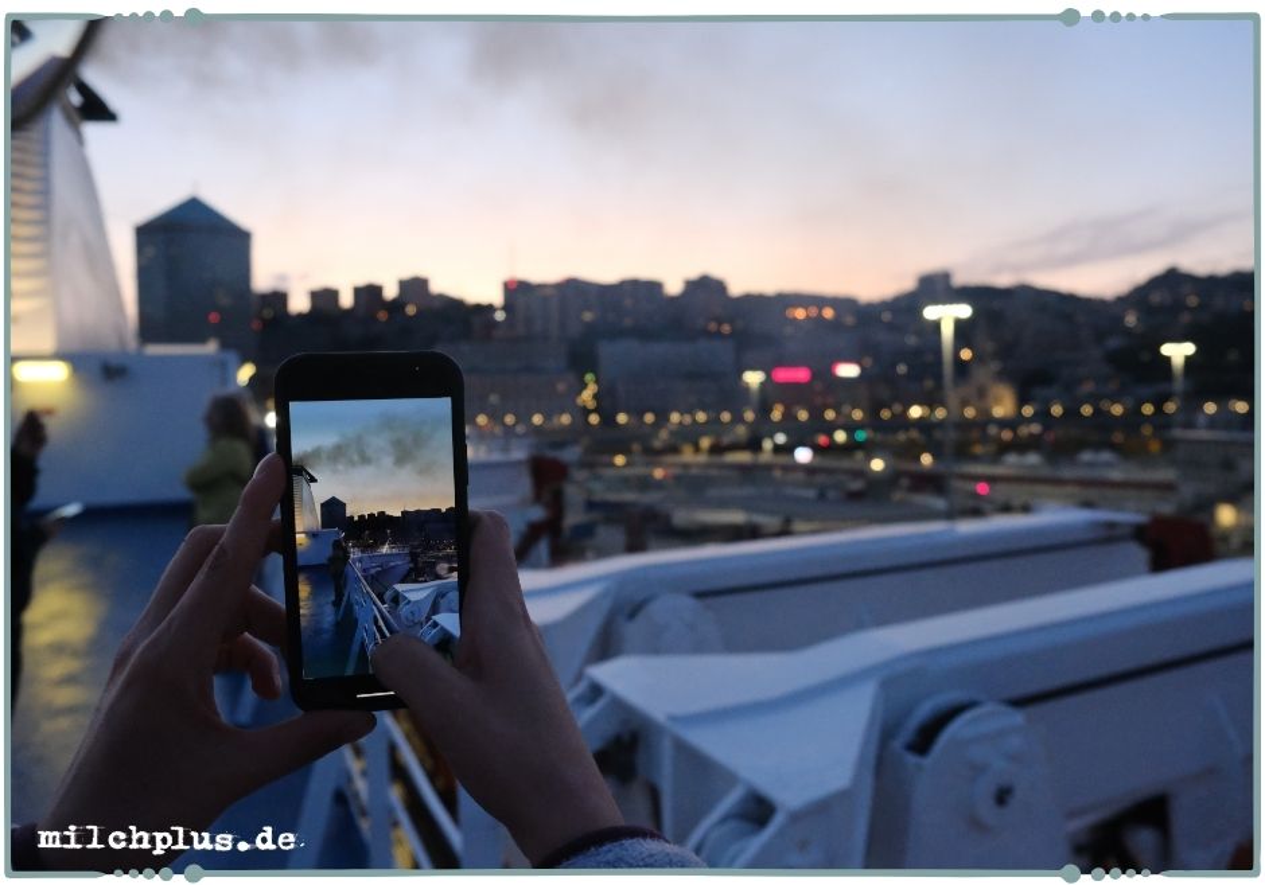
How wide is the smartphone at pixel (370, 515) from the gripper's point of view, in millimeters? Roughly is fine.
74 mm
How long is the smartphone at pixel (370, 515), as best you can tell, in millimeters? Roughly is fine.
143 mm
